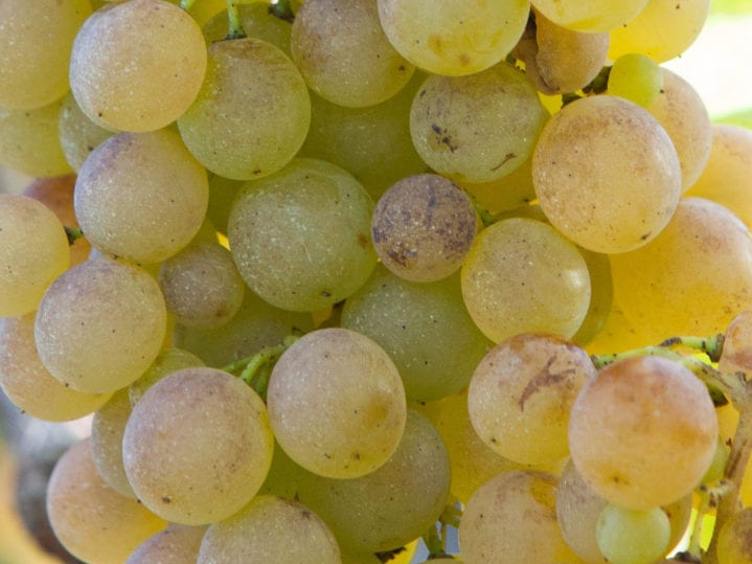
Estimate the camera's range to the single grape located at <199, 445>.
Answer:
The single grape located at <199, 445> sits about 27.0cm away.
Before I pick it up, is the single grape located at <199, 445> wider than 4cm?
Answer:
No.
